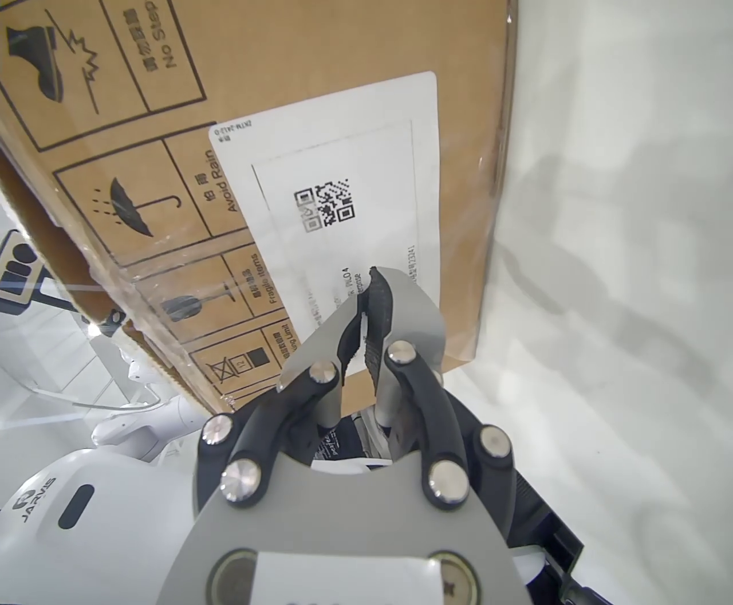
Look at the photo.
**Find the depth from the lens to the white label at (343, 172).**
about 9.3 centimeters

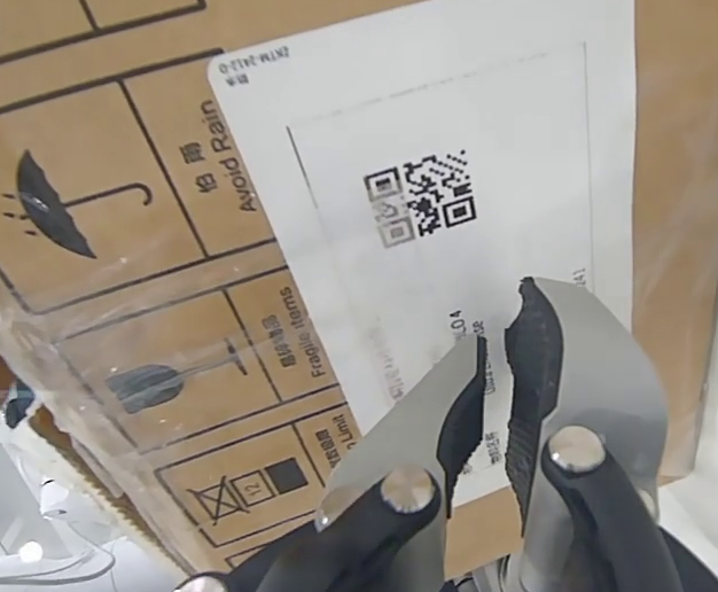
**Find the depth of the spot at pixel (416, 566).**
about 8.0 centimeters

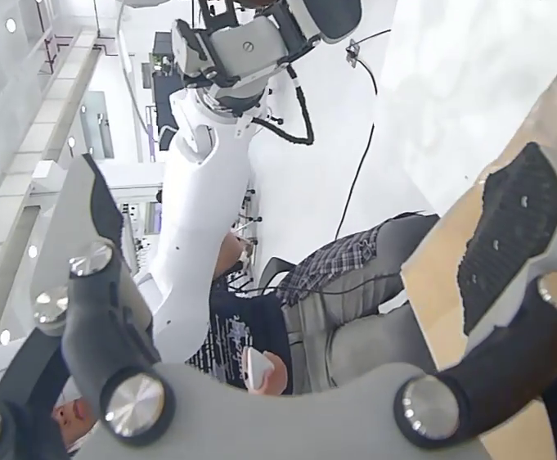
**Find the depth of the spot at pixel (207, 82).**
about 29.7 centimeters

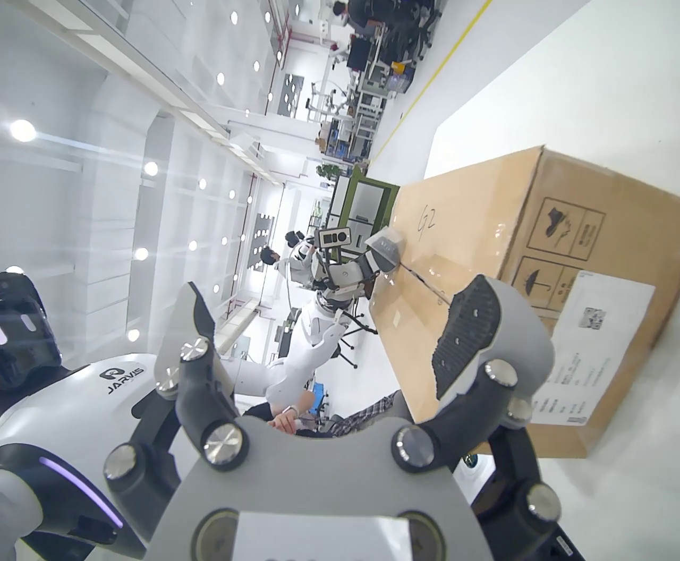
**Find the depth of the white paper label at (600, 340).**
about 17.8 centimeters

